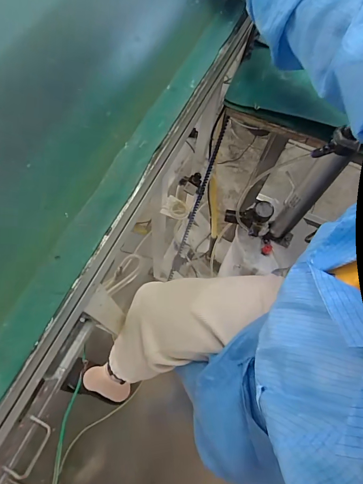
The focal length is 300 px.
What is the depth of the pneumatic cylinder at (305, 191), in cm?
58.6
